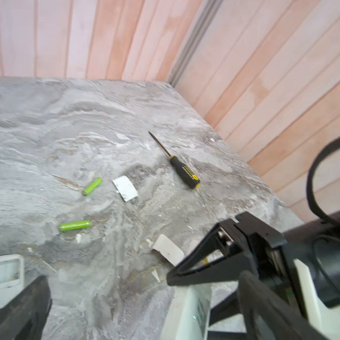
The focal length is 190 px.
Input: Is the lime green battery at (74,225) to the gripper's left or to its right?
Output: Left.
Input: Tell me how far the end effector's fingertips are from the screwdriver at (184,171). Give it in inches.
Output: ~14.8 in.
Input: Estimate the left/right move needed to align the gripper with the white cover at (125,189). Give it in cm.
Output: Left: 3.0 cm.
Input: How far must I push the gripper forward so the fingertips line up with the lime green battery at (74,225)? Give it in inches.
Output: ~6.3 in.
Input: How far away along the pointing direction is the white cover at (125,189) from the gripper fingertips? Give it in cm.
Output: ~25.7 cm.
